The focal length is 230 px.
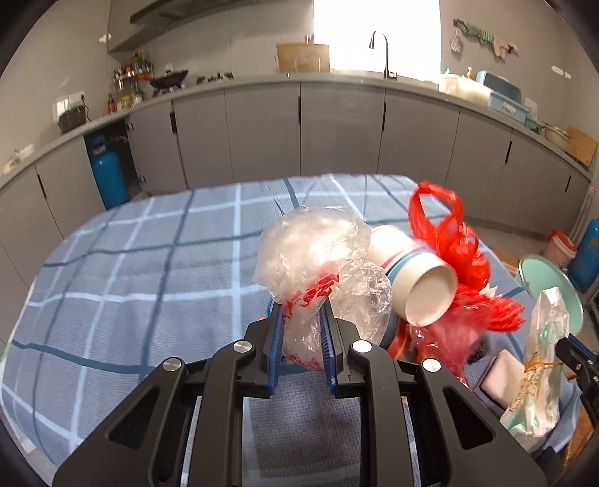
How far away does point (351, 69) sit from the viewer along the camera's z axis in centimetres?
123.6

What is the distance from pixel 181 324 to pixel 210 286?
2.44 inches

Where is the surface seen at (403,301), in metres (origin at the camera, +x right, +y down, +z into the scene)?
(0.071, 0.038, 0.146)

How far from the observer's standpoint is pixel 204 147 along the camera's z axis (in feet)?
4.10

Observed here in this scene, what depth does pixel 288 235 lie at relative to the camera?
0.453 ft

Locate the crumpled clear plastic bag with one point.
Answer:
(318,262)

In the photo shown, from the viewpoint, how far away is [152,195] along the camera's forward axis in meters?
1.53

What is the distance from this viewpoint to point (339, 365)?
68mm

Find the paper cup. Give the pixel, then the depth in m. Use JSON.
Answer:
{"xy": [416, 288], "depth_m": 0.144}

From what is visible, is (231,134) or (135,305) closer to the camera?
(135,305)

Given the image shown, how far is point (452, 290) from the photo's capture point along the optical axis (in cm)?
14.6

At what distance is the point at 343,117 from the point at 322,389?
117.2 centimetres

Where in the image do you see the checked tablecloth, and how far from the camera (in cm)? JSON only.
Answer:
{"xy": [149, 270], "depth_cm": 28.5}

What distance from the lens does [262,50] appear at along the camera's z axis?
122.9 cm

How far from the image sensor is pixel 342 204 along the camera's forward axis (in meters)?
0.41

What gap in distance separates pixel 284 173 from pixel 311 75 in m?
0.58

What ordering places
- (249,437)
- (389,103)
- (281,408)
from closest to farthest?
(249,437), (281,408), (389,103)

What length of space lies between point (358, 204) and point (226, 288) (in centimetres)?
28.1

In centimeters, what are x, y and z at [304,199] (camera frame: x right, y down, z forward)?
(0.8, -8.6, 42.2)

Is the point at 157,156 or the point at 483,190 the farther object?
the point at 157,156
